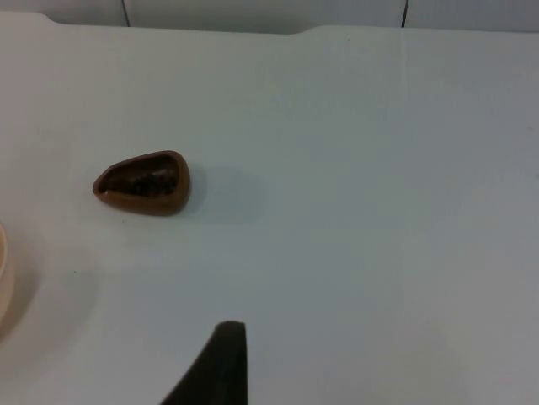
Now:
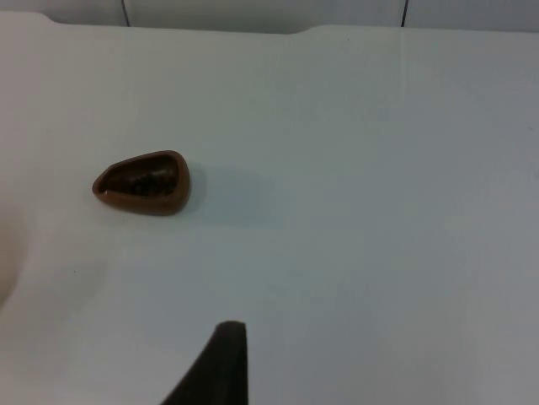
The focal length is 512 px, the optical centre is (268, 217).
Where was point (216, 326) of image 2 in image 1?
[216, 327]
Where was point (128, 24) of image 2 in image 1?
[128, 23]
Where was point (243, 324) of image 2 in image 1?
[243, 324]
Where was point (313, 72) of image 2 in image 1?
[313, 73]
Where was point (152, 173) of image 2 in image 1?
[153, 173]
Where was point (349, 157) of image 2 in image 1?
[349, 157]
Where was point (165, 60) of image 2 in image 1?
[165, 60]
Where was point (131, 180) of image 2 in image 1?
[132, 181]
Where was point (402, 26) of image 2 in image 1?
[402, 27]
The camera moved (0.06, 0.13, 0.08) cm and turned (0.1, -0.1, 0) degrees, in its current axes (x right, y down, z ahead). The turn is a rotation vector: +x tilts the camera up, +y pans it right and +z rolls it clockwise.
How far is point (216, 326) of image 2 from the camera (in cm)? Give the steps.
In image 1: (216, 327)
Lens distortion: small
Without the rotation = (216, 327) rotated by (-0.1, 0.1, 0) degrees = (217, 328)
Disparity in y = 328 - 326 = 2 px, too small to triangulate
Estimated depth ~ 42.7 cm
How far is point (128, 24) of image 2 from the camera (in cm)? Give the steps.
In image 1: (128, 23)
Lens distortion: small
Without the rotation = (128, 23) rotated by (-0.1, 0.1, 0) degrees = (129, 24)
Disparity in x = 129 - 128 = 1 px, too small to triangulate
Estimated depth ~ 76.5 cm
